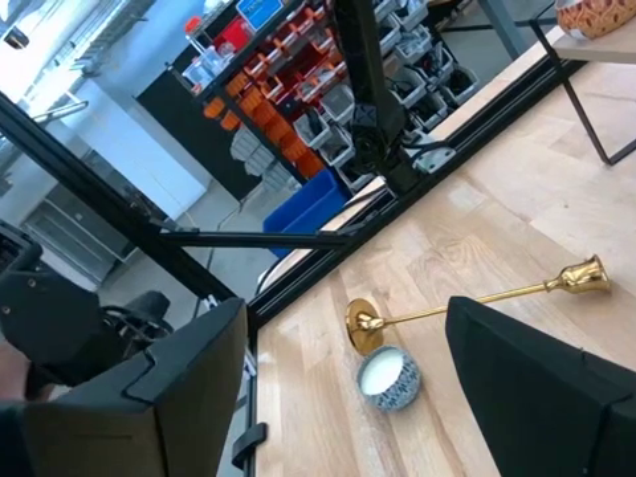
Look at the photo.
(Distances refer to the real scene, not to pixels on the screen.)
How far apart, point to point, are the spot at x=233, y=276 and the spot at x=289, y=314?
approximately 2.688m
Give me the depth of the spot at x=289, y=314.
approximately 0.710m
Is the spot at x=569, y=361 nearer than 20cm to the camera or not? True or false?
true
